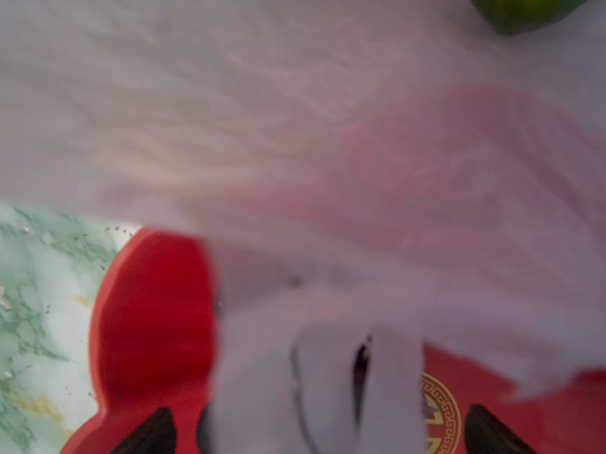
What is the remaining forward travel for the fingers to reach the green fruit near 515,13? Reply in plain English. Counting only the direction the gripper points, the green fruit near 515,13 is ahead of the jaw tips by 6.2 cm.
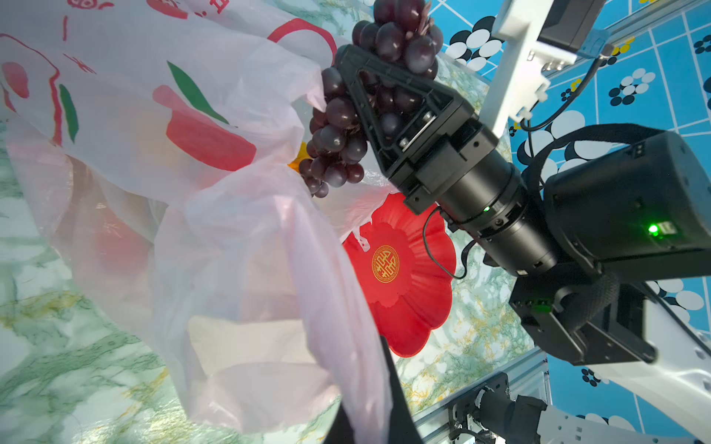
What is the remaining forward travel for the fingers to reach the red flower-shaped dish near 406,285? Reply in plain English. Counting only the direction the gripper points, the red flower-shaped dish near 406,285 is ahead of the jaw tips by 28.7 cm.
